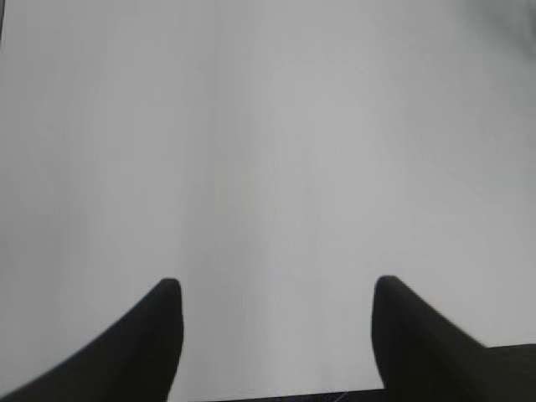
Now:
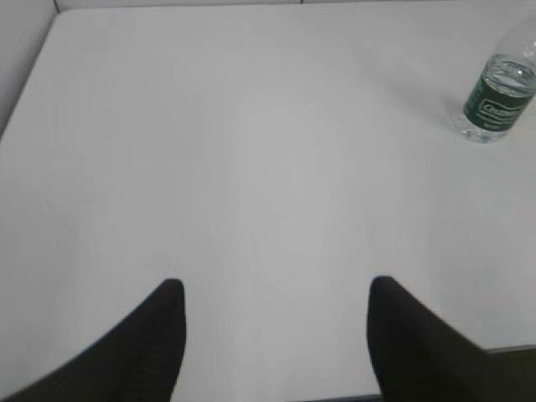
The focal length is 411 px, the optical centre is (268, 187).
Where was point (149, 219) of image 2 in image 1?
[176, 193]
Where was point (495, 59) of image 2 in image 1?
out of view
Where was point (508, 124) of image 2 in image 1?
out of view
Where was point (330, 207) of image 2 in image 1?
[375, 174]
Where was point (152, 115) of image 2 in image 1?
[165, 48]
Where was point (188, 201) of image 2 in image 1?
[216, 169]
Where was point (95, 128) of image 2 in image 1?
[102, 70]
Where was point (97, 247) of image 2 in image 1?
[127, 226]
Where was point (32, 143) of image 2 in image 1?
[37, 94]
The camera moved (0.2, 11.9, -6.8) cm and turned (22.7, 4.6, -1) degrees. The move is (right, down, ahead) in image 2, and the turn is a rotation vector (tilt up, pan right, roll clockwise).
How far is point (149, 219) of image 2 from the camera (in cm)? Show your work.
In image 1: (176, 193)
Lens distortion: small
Corrected for the turn = (176, 193) rotated by (-22.7, -4.6, 1) degrees = (128, 366)
Shift in y = 366 - 219 = 147 px
Pixels from centre = 366 - 187 = 179 px
Depth = (focal length * move down - pixels from centre * move ahead) / shift = (411 * 11.9 - 179 * (-6.8)) / 147 = (4890.9 - (-1217.2)) / 147 = 6108.1 / 147 = 41.6 cm
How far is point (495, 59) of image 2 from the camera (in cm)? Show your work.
In image 1: out of view, so can't triangulate
Depth ≈ 44.0 cm
